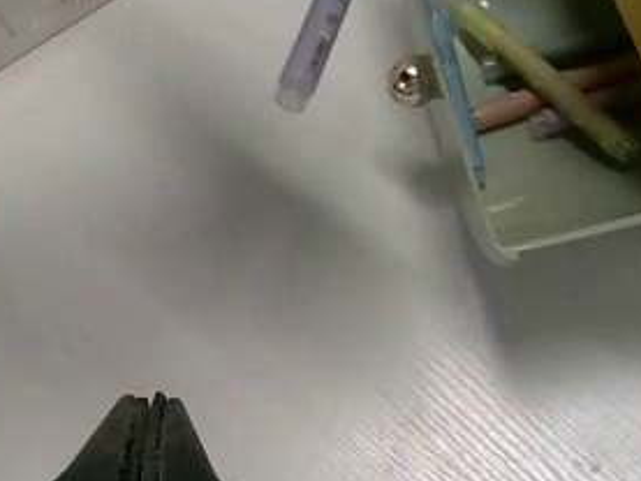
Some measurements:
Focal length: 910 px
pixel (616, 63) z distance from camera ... 42.5 centimeters.
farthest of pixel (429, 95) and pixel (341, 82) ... Pixel (341, 82).
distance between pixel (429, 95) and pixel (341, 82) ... 9.4 centimeters.
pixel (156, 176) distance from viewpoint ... 48.1 centimeters.
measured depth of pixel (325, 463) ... 39.1 centimeters.
